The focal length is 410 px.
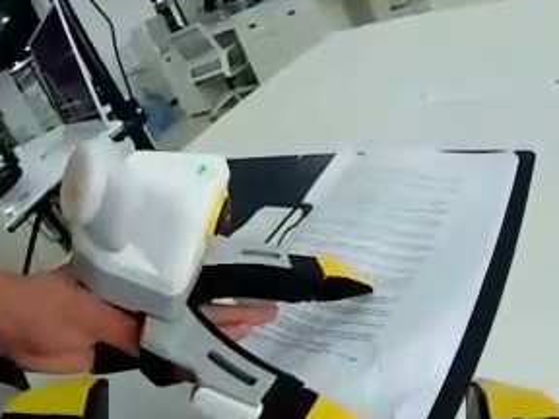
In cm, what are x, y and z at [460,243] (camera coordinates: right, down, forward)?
(14.0, 2.6, 29.5)

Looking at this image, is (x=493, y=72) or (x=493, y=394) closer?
(x=493, y=394)

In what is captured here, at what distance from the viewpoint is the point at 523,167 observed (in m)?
0.336

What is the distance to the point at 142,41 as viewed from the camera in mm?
3683

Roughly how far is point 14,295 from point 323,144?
0.443 meters

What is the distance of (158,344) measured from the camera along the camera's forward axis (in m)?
0.181

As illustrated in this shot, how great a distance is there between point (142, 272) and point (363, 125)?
0.443 meters

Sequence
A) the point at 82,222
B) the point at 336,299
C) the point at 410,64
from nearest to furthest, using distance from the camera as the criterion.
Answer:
the point at 82,222
the point at 336,299
the point at 410,64

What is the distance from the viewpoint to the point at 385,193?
1.269 ft

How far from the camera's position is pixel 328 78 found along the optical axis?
2.635ft

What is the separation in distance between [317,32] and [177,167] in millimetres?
2708

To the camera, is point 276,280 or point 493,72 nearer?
point 276,280

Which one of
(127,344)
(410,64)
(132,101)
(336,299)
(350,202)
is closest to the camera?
(127,344)

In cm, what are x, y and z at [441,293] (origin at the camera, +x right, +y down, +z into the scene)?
(11.1, 5.8, 26.3)

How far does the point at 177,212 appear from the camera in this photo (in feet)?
0.567

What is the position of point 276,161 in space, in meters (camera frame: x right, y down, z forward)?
(-0.004, -0.066, 0.569)

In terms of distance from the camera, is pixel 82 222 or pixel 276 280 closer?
pixel 82 222

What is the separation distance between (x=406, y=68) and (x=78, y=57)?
55.6 cm

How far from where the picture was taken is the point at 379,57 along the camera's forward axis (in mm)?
797

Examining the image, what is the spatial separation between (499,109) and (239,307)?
0.384 m

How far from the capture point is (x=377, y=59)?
78.4 cm

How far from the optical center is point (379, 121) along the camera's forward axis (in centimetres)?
54.6

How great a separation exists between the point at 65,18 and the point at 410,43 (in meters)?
0.675
